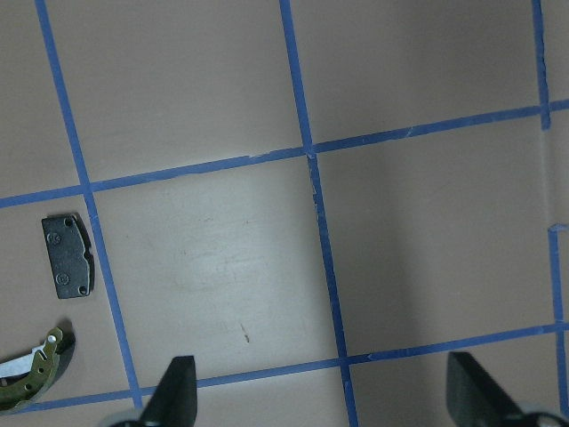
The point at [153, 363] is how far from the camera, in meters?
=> 0.469m.
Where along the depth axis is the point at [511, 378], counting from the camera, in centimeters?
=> 46.4cm.
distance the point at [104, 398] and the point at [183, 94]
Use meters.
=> 0.357m.
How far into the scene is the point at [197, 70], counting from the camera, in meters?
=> 0.418m.
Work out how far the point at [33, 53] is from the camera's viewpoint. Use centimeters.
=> 41.8cm.
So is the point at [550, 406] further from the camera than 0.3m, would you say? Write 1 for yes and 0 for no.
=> 1
